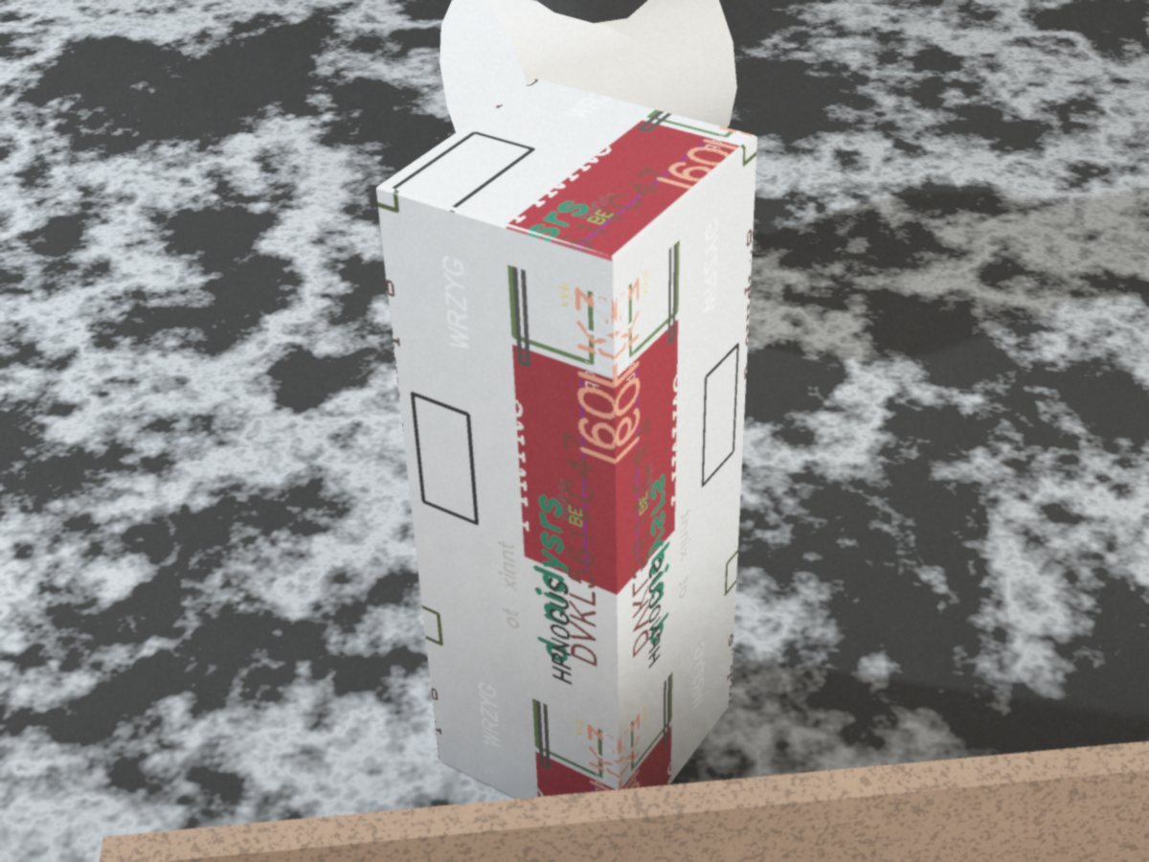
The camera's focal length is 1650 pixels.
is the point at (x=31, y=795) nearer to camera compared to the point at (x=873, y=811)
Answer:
no
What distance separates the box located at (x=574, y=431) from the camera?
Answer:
roughly 40.8 centimeters
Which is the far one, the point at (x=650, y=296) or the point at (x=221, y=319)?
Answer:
the point at (x=221, y=319)
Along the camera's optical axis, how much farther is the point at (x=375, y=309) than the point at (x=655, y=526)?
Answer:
roughly 29.7 centimeters
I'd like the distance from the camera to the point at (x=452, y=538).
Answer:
roughly 45.9 centimeters
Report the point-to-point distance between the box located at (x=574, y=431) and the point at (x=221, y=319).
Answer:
roughly 36.5 centimeters
